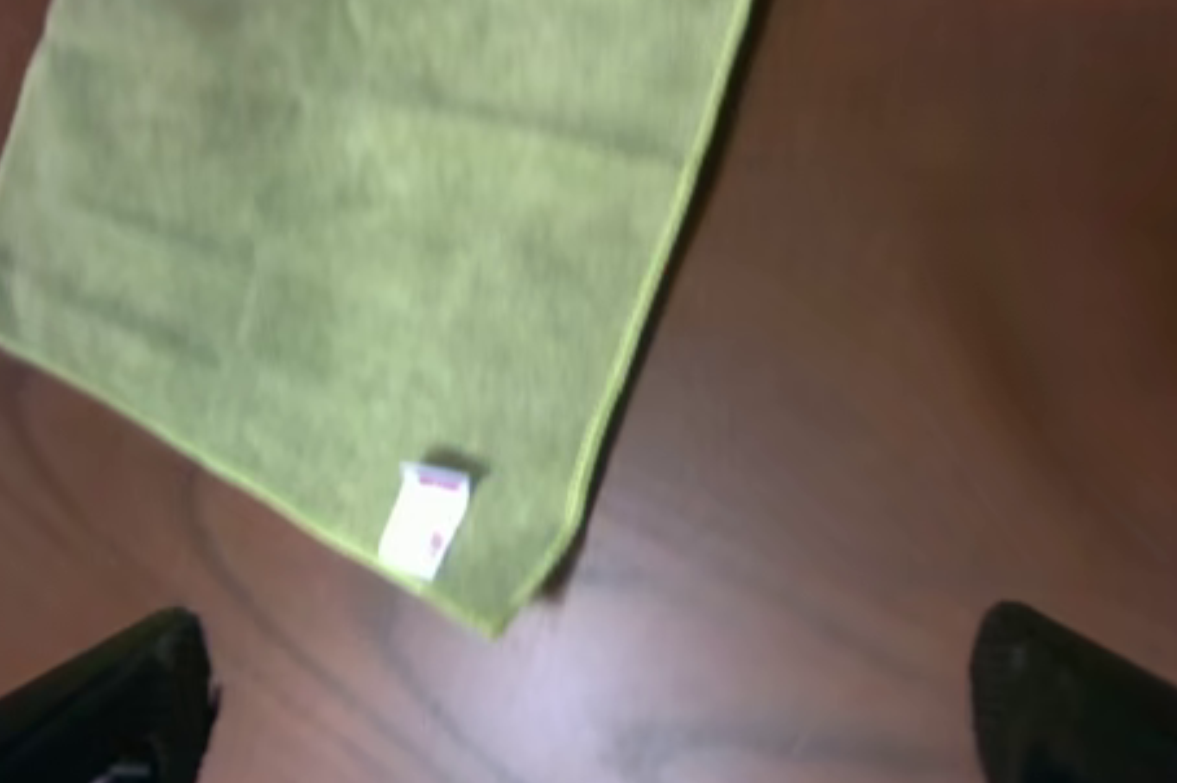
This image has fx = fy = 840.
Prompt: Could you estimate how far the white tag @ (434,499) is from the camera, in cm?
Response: ~26.0 cm.

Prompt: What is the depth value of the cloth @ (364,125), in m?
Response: ~0.287 m.

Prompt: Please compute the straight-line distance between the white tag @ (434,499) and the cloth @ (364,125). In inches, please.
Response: ~5.1 in.

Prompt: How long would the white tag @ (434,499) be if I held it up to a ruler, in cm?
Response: ~3.5 cm.

